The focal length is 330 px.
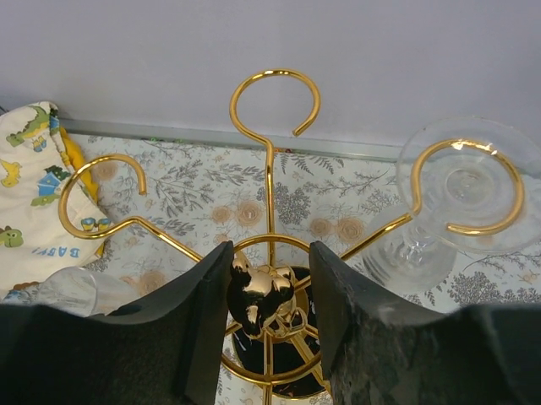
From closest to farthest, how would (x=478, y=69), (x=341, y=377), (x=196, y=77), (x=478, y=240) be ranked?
(x=341, y=377) < (x=478, y=240) < (x=478, y=69) < (x=196, y=77)

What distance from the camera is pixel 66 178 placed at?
19.66 inches

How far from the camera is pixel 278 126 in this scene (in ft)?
1.709

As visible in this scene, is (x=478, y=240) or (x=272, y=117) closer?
(x=478, y=240)

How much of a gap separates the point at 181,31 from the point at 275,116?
0.176m

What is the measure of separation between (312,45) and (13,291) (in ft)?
1.624

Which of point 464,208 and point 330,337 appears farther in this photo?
point 464,208

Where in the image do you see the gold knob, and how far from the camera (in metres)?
(265, 295), 0.117 metres

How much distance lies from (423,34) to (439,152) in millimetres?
236

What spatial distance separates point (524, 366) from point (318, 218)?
446mm

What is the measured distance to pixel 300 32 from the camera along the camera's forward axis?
0.351 metres

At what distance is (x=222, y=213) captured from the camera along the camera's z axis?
49.4cm

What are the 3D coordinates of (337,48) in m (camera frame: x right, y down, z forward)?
(0.071, -0.174, 0.362)

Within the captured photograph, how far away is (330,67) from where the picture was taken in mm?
390

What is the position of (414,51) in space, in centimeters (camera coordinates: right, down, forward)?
(15.0, -16.5, 34.8)

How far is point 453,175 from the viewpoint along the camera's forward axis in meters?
0.154

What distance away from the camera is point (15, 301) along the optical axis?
1.566 feet

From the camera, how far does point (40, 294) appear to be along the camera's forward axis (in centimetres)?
25.6

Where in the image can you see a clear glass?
[460,182]
